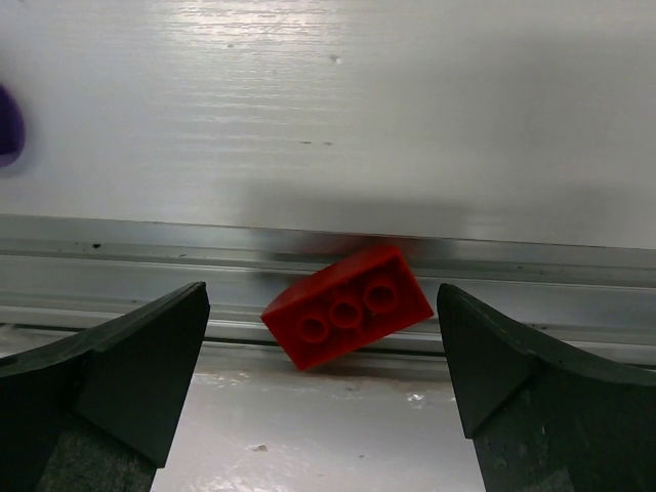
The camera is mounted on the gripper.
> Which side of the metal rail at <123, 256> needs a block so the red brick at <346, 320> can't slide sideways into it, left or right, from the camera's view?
right
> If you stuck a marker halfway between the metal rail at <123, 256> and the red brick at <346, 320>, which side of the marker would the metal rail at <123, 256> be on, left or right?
left
